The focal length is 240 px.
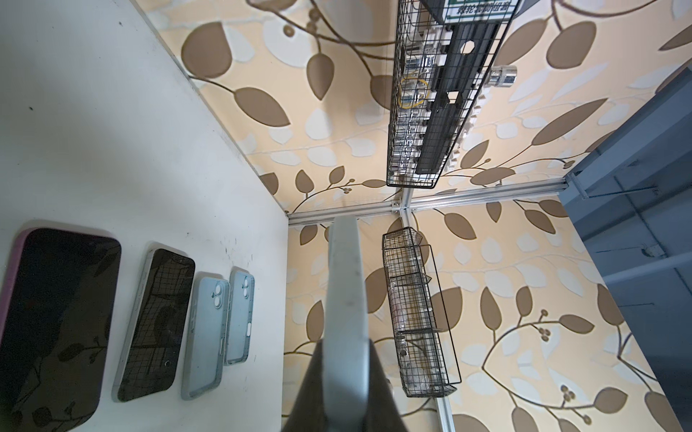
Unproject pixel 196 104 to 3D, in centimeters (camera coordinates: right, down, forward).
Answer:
(-25.1, -17.6, 40.6)

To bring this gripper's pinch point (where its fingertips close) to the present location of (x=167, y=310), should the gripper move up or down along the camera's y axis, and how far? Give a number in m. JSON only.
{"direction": "down", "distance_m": 0.057}

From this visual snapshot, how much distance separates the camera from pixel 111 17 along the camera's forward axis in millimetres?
274

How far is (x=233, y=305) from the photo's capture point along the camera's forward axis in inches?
17.27

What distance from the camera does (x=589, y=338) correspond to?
0.641 metres

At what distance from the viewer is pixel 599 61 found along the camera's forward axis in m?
0.460

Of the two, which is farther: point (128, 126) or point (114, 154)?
point (128, 126)

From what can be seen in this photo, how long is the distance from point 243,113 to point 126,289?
36.4 cm

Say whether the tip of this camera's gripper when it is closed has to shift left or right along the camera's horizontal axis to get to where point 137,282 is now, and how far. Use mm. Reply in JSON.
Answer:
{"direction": "left", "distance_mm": 231}

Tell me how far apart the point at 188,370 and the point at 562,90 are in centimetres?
82.4

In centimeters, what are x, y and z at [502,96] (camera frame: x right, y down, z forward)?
(33.5, -23.8, 51.2)

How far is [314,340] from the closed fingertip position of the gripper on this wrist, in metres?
0.704

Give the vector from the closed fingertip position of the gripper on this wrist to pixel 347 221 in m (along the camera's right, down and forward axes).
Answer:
(0.002, -0.049, 0.004)

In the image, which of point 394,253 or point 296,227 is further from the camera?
point 296,227

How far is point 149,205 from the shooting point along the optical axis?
0.294m

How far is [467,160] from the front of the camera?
690 millimetres

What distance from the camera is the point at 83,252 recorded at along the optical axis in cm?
21.3

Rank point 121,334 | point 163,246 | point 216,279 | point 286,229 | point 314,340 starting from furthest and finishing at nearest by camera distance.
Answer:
point 286,229
point 314,340
point 216,279
point 163,246
point 121,334

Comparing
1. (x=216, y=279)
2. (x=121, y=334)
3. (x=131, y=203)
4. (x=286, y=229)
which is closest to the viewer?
(x=121, y=334)

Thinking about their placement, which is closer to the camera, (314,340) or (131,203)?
(131,203)

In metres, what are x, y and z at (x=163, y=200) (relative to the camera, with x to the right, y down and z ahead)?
(-0.239, -0.019, 0.315)

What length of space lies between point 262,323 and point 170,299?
28.6 centimetres

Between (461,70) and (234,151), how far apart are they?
0.443 m

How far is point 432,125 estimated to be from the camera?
1.089ft

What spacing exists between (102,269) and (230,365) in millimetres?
273

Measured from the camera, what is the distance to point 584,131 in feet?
2.042

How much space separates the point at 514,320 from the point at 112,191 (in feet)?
2.916
